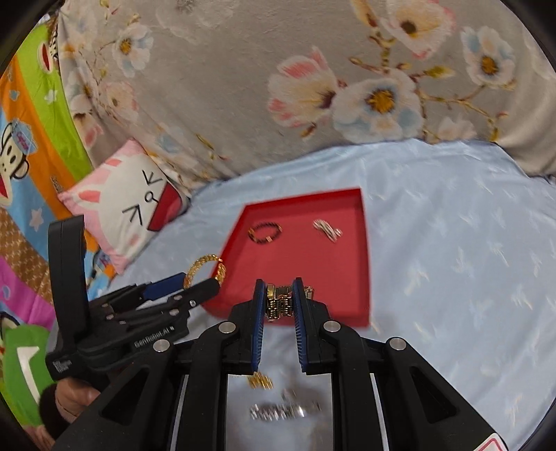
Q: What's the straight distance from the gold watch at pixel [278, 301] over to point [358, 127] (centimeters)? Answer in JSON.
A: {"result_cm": 48.4}
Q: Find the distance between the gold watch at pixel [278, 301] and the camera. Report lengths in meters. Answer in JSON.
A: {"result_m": 0.115}
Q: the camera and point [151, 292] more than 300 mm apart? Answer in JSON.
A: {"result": false}
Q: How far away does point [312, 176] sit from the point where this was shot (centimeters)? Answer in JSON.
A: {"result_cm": 48.6}
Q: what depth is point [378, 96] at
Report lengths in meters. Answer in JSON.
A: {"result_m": 0.364}
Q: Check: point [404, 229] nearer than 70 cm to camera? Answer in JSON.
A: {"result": true}
